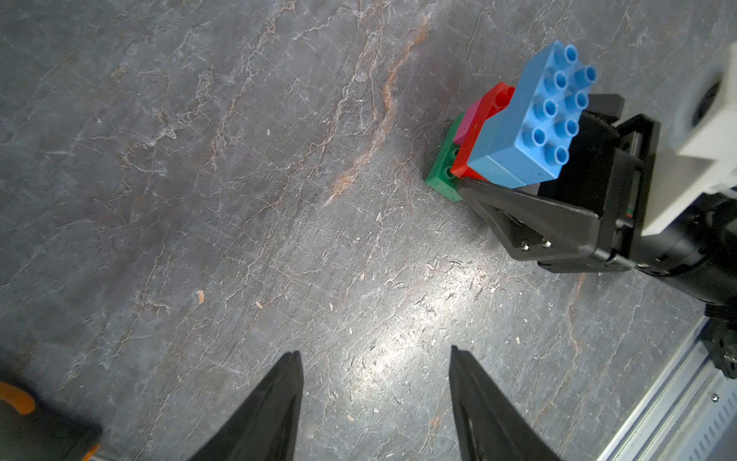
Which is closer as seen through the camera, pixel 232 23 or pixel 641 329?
pixel 232 23

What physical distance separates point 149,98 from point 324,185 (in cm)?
12.8

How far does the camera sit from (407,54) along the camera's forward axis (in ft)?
0.719

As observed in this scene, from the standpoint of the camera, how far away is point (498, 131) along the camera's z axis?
14.5 centimetres

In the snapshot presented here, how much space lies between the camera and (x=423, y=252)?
22.3 cm

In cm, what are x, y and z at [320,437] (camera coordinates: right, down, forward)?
(-4.1, 15.7, 20.3)

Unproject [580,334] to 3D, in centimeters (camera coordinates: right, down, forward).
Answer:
(21.6, 10.6, 26.6)

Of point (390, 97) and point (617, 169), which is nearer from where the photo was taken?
point (617, 169)

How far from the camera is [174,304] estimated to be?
0.179m

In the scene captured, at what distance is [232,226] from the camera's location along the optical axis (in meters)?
0.187

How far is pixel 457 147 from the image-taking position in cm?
20.3

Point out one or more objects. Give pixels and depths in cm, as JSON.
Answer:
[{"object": "pink brick", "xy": [469, 118], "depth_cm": 19.1}, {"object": "green brick", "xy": [440, 175], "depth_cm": 20.4}]

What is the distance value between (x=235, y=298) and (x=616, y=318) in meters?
0.376

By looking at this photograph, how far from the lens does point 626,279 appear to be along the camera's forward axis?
28.1 centimetres

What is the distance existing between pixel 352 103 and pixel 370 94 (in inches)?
0.66

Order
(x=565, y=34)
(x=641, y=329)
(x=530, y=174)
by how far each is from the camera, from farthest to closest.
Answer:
1. (x=641, y=329)
2. (x=565, y=34)
3. (x=530, y=174)

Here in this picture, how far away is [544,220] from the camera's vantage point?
0.158 metres

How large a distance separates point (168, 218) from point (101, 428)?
135mm
